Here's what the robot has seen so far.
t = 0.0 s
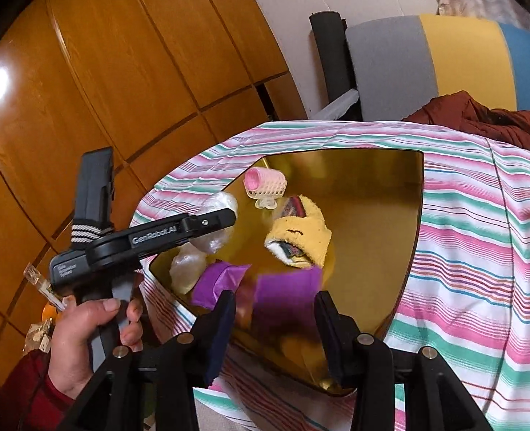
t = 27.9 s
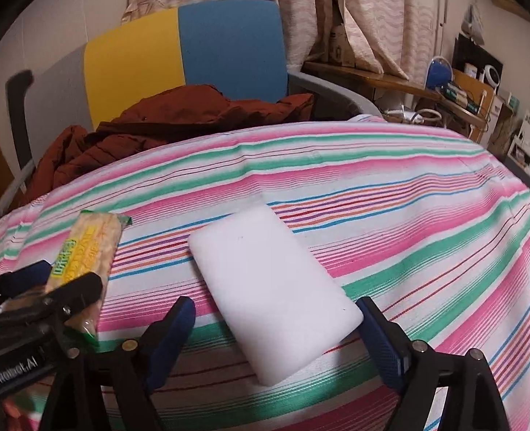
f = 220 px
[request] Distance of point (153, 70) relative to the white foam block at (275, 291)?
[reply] Approximately 81.6cm
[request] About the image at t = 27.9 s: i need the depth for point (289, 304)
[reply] Approximately 9.5cm
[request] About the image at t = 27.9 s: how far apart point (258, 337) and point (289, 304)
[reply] Approximately 2.1cm
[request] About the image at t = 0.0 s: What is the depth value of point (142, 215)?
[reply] Approximately 60.1cm
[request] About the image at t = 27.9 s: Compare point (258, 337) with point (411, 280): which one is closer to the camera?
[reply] Point (258, 337)
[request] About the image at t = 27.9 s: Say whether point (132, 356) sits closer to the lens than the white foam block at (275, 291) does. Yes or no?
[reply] Yes
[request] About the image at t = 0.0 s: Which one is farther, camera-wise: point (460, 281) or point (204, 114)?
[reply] Point (204, 114)
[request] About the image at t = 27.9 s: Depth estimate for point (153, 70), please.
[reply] Approximately 57.5cm
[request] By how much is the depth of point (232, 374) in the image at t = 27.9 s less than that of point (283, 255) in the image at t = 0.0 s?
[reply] 13.4cm
